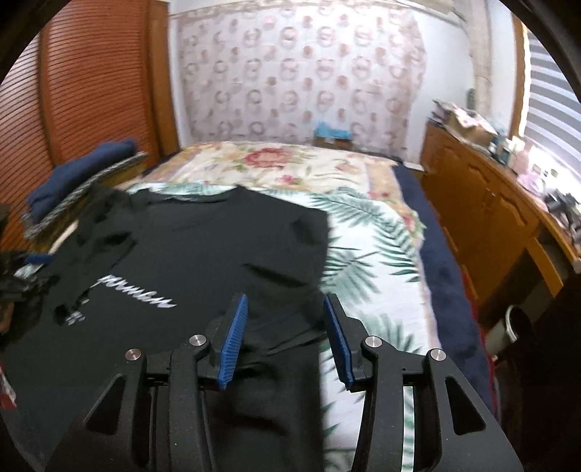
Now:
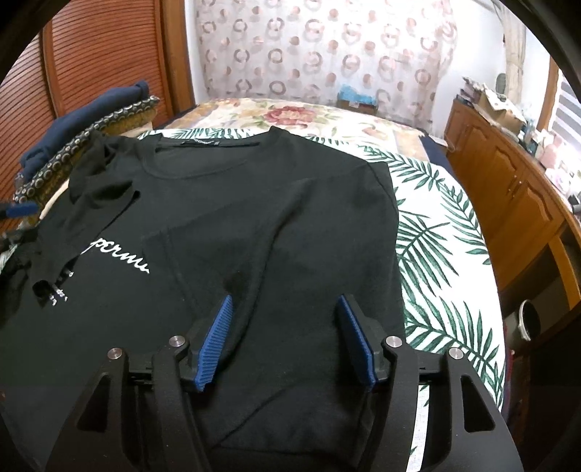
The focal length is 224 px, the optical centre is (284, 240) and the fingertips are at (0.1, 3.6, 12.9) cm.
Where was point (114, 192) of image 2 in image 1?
[116, 239]
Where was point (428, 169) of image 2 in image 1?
[369, 207]
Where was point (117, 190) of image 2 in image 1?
[119, 238]
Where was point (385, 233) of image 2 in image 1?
[320, 266]
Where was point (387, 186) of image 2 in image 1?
[319, 232]
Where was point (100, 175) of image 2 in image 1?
[103, 223]
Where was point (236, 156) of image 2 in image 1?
[210, 210]
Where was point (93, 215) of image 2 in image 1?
[101, 257]
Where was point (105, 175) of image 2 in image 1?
[107, 223]
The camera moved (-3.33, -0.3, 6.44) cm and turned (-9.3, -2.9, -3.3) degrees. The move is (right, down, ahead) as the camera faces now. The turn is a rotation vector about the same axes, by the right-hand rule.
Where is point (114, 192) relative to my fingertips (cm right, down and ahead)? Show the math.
Match in image 1: (116, 239)
Lens distortion: too large to triangulate
Depth ≈ 17.6 cm
Right of the camera ≈ -17.4 cm
Down from the camera ≈ -4.9 cm
Offset = (right, down, depth) − fingertips = (-17.4, -4.9, 17.6) − (0.1, 3.6, 12.9) = (-17.5, -8.5, 4.7) cm
Between the fingers? no
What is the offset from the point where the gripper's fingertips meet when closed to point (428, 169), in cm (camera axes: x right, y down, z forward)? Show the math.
Match in image 1: (369, 207)
Lens distortion: too large to triangulate
Depth ≈ 21.6 cm
Right of the camera ≈ 17.1 cm
Down from the camera ≈ -8.4 cm
Offset = (right, down, depth) − fingertips = (17.1, -8.4, 21.6) − (0.1, 3.6, 12.9) = (17.0, -12.0, 8.7) cm
Between the fingers? no
